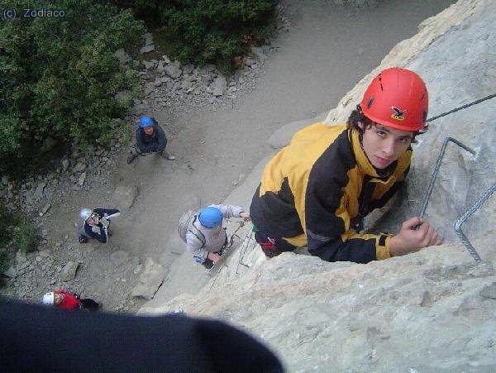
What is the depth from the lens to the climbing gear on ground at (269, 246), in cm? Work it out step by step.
Edges: (264, 240), (274, 256)
Actual size across the view ≈ 18.2 cm
Size in pixels = sqrt((274 - 264)^2 + (256 - 240)^2) = 19 px
Focal length ≈ 470 px
Distance = focal length * actual size / size in pixels = 470 * 18.2 / 19 = 450.2 cm
